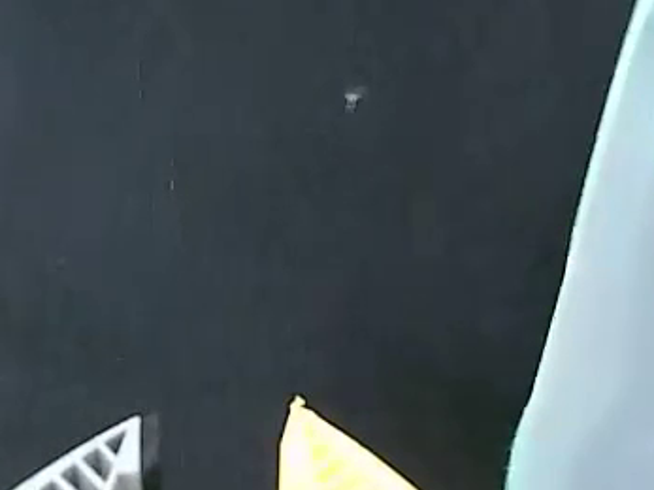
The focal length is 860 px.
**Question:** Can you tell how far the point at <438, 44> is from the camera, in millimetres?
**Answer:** 309mm

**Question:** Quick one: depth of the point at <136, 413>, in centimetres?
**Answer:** 24cm

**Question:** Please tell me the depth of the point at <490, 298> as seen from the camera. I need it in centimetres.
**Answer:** 27cm

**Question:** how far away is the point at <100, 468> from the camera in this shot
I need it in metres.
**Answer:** 0.10m

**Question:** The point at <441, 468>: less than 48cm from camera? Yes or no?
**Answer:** Yes

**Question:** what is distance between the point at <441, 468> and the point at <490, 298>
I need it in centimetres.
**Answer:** 5cm

